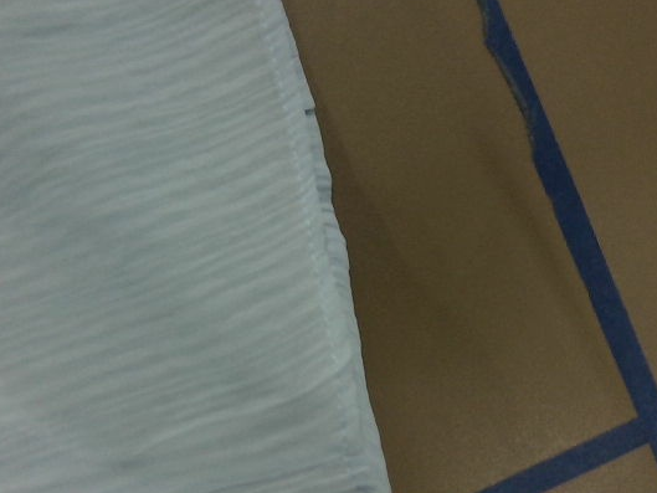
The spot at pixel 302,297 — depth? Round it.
~0.18 metres
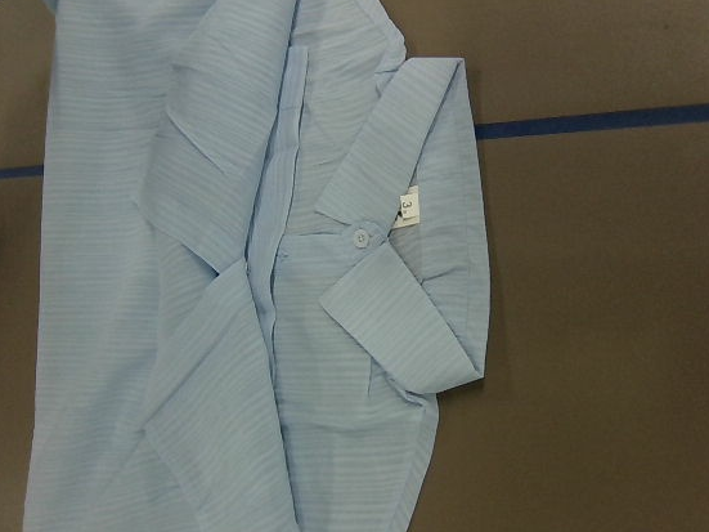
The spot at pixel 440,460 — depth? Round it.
~0.35 metres
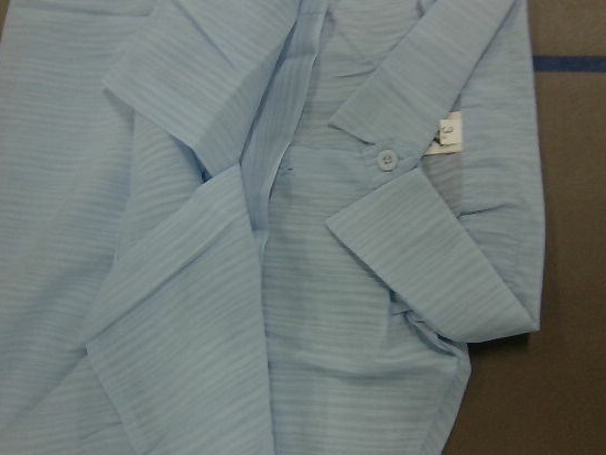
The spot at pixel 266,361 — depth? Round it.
~0.28 metres
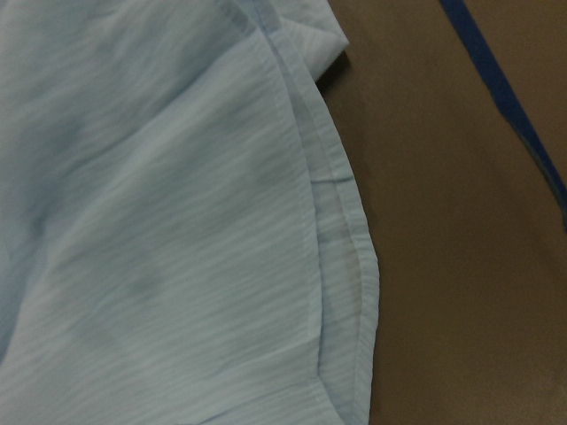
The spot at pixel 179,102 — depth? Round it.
~0.21 metres
